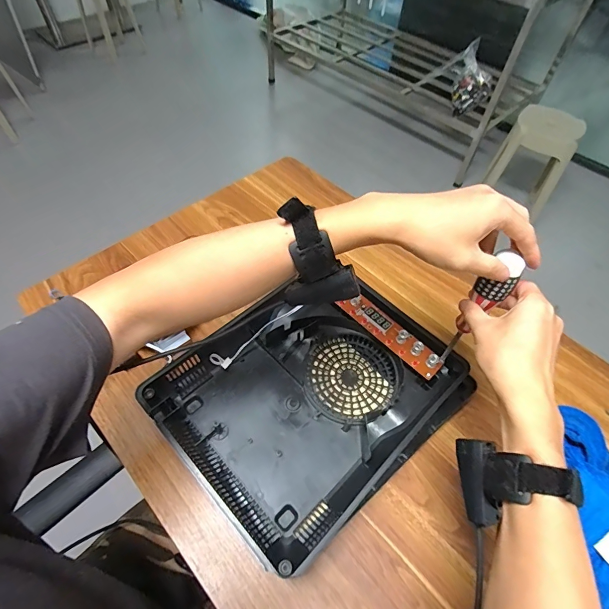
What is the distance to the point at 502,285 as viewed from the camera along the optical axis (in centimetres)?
36.6

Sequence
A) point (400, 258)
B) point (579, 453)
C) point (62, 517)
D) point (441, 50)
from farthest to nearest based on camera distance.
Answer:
point (441, 50), point (400, 258), point (62, 517), point (579, 453)

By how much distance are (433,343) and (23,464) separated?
44.9cm

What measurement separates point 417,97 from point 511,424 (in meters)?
2.098

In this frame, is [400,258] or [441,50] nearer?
[400,258]

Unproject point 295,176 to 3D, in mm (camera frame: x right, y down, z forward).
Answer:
(-19, -285, 835)

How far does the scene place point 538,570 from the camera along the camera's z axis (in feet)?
0.818

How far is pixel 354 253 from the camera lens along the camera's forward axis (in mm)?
682

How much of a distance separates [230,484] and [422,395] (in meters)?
0.267

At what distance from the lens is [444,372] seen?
0.514m

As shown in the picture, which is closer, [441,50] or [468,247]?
[468,247]

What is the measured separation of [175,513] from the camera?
438 mm

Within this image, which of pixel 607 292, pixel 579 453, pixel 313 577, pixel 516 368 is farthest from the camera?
pixel 607 292

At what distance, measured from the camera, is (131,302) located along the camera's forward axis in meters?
0.308

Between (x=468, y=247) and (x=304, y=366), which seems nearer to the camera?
(x=468, y=247)

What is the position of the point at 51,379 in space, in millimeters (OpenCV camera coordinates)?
(-179, 53, 265)

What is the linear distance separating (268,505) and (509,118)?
6.986ft

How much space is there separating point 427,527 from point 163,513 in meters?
0.308

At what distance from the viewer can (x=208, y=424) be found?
0.472 m

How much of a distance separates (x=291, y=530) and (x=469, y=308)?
0.309 meters

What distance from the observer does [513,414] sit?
0.302m

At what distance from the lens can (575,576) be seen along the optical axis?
24.2 cm

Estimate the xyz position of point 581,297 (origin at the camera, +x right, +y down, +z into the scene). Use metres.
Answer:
(1.383, -0.036, 1.865)
